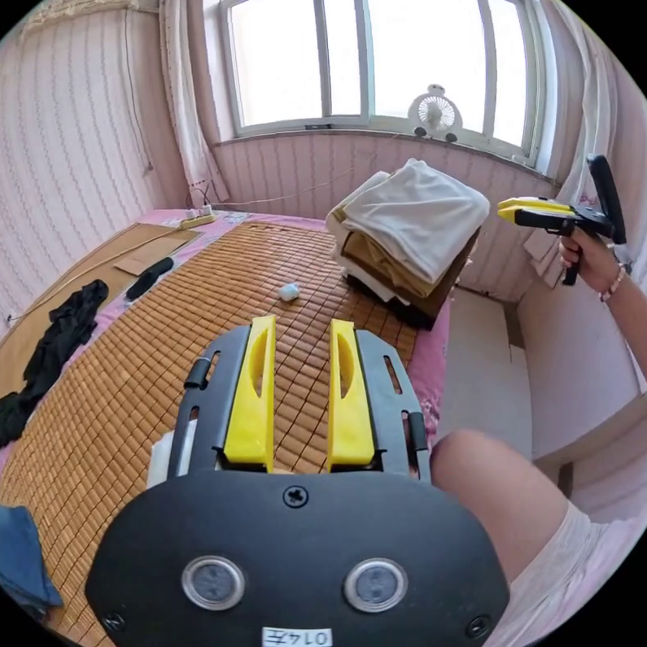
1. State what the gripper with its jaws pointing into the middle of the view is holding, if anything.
Nothing; its jaws are open and empty.
2. How much distance lies between the spot at (x=423, y=213) and the bamboo mat at (x=172, y=349), point to point? Tell me briefly.
The distance is about 73.7 centimetres.
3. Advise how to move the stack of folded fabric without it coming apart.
Support the stack from underneath and keep it level so the folded layers don't slide off.
4. Does point (x=452, y=372) sit beyond the 200 centimetres mark from the camera?
No.
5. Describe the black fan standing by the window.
The fan by the window is white, not black.
6. Let me know whether point (x=121, y=246) is farther from the camera than 250 centimetres.
No.
7. Is the bamboo mat at (x=172, y=349) nearer to the camera than the spot at (x=423, y=213), or the other way round? Tell me briefly.
the spot at (x=423, y=213)
